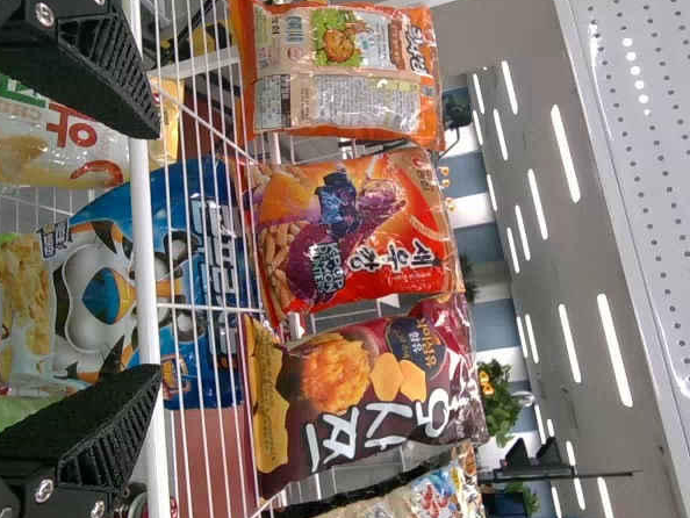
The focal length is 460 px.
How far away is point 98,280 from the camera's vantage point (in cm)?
46.0

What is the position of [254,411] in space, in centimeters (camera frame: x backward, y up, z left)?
(-39.5, -13.1, 7.7)

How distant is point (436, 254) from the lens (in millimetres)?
471

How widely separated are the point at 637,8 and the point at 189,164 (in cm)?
50.5

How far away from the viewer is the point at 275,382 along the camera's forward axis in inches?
15.30

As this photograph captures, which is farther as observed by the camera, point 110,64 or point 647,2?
point 647,2

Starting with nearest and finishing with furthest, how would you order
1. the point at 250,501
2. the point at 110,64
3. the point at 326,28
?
the point at 110,64
the point at 250,501
the point at 326,28

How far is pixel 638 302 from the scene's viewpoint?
0.450 m

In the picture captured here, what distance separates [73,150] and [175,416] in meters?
0.306

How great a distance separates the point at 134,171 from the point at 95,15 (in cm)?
18.2

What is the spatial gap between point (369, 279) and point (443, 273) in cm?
7.8

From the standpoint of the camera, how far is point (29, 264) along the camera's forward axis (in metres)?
0.462

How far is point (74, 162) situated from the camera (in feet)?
1.616

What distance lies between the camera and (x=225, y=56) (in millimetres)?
587

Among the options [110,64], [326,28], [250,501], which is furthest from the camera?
[326,28]

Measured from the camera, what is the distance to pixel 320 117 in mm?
471

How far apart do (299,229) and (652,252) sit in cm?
34.9

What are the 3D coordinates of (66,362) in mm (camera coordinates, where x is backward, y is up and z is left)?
(-447, -103, 274)

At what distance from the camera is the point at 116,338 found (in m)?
0.452

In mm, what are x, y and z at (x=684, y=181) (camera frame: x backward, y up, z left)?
(-449, 77, -336)

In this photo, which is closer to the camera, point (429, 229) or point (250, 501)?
point (250, 501)

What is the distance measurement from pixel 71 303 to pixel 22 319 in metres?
0.053

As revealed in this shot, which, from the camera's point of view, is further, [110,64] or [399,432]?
[399,432]
